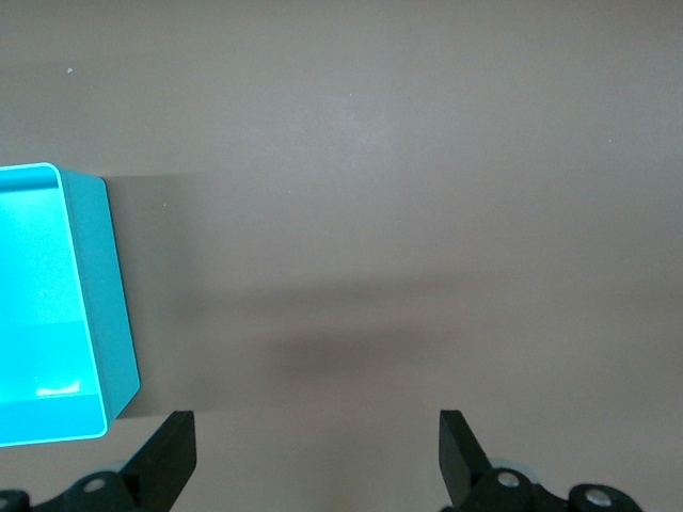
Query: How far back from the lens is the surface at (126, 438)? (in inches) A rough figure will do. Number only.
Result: 24
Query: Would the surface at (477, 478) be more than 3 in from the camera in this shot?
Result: yes
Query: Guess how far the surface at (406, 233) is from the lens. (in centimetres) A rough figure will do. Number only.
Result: 55
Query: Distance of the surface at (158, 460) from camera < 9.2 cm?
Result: no
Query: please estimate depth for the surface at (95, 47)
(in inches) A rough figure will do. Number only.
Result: 20
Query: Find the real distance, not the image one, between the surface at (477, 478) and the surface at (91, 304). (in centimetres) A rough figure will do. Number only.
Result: 49
